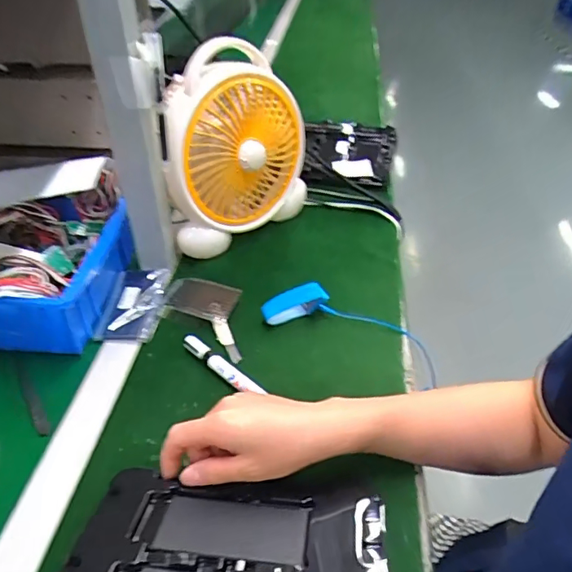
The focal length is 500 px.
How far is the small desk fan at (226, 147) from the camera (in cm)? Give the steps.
Endpoints: (217, 36), (223, 252)
Physical span ≈ 28.8 cm
Span in the image = sqrt((223 - 217)^2 + (252 - 36)^2) = 216 px
Depth = focal length * physical span / span in the image = 500 * 28.8 / 216 = 66.7 cm
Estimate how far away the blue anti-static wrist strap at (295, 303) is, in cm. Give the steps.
Endpoints: (262, 317), (326, 291)
Physical span ≈ 8.0 cm
Span in the image = sqrt((326 - 262)^2 + (317 - 291)^2) = 69 px
Depth = focal length * physical span / span in the image = 500 * 8.0 / 69 = 58.0 cm
